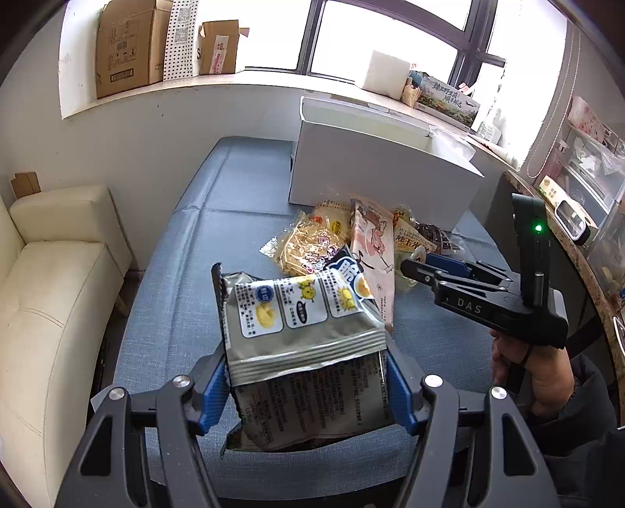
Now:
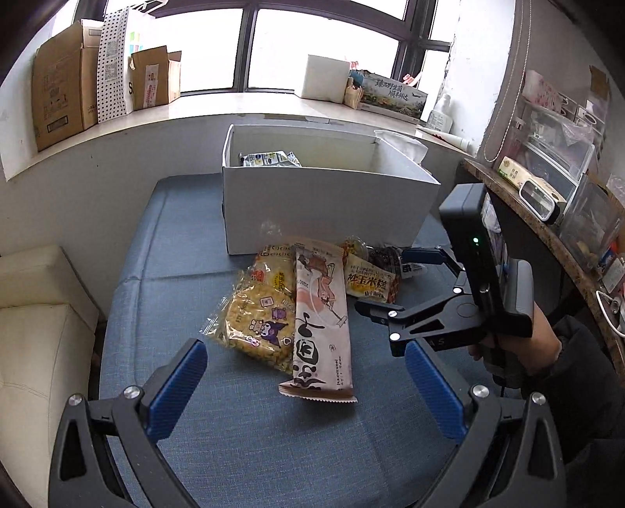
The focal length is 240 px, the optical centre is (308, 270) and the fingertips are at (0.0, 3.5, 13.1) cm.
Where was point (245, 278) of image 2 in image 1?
[305, 218]
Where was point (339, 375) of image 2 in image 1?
[383, 312]
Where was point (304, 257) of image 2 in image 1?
[362, 209]
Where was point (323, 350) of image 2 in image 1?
[371, 287]
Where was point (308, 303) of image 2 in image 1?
[363, 245]
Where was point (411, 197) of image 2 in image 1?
[459, 185]
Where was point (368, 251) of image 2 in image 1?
[414, 224]
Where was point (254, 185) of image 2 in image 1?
[326, 142]
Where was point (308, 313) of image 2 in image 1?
[362, 252]
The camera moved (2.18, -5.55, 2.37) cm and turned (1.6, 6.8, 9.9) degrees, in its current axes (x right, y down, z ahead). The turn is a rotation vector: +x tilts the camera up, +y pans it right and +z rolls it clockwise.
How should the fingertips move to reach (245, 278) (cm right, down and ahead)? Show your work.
In image 1: (305, 218)
Lens distortion: small
Without the rotation = (305, 218) rotated by (-1.6, -6.8, -9.9) degrees = (268, 228)
Parallax in y = 228 − 278 = -50 px
Pixels from centre = 228 − 270 = -42 px
Depth = (focal length × move down − pixels from centre × move ahead) / parallax = (240 × (-5.55) − (-42) × 2.37) / (-50) = (-1332 − (-99.54)) / (-50) = -1232.46 / (-50) = 24.6 cm
Right of the camera ≈ -6.7 cm
Down from the camera ≈ 0.8 cm
From the fingertips = (right, down, depth) − fingertips = (-6.7, 0.8, 24.6) − (0.0, 3.5, 13.1) = (-6.7, -2.7, 11.5) cm
If I closed now, would that point be between the fingertips? no
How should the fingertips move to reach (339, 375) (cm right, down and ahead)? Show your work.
In image 1: (383, 312)
Lens distortion: too large to triangulate
Depth ≈ 18.9 cm
Right of the camera ≈ 2.6 cm
Down from the camera ≈ 8.9 cm
From the fingertips = (right, down, depth) − fingertips = (2.6, 8.9, 18.9) − (0.0, 3.5, 13.1) = (2.6, 5.4, 5.8) cm
If I closed now, would that point be between the fingertips? no
